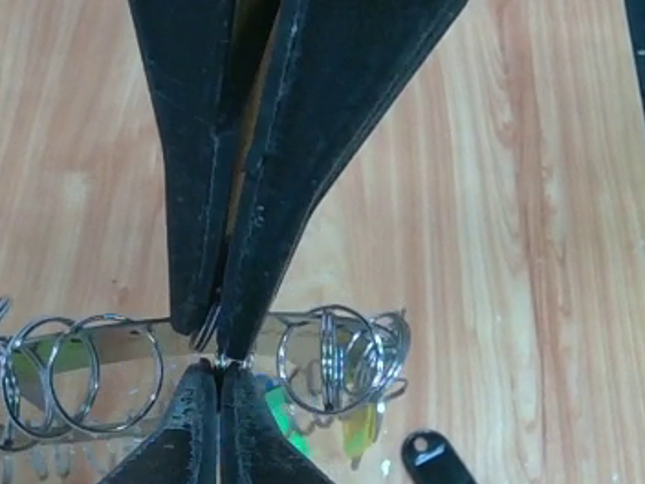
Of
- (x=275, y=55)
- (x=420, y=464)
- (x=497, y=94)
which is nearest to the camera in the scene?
(x=275, y=55)

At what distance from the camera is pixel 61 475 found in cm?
31.4

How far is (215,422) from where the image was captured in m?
0.116

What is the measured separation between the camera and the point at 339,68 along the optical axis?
94 mm

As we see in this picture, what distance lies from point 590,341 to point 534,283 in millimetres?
37

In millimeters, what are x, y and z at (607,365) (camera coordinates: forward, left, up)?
(374, -128, -57)

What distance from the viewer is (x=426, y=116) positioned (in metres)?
0.435

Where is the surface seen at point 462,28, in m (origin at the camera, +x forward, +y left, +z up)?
(0.470, -0.078, 0.121)

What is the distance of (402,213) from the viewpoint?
15.86 inches

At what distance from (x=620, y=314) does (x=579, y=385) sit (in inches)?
1.75

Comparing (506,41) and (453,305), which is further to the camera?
(506,41)

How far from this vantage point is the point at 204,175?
0.358 ft

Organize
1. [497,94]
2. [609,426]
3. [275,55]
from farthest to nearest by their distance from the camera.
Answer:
[497,94] > [609,426] > [275,55]

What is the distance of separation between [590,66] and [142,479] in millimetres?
431

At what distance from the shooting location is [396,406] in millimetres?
352

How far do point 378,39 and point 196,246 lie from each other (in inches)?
1.70

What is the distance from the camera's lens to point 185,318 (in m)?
0.128

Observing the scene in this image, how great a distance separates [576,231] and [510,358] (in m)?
0.080

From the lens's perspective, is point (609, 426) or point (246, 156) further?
point (609, 426)

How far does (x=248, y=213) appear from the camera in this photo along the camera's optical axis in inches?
4.41

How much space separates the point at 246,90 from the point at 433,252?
29.6 centimetres

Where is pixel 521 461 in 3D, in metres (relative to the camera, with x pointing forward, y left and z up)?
(0.346, -0.084, -0.094)

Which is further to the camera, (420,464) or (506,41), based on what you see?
(506,41)
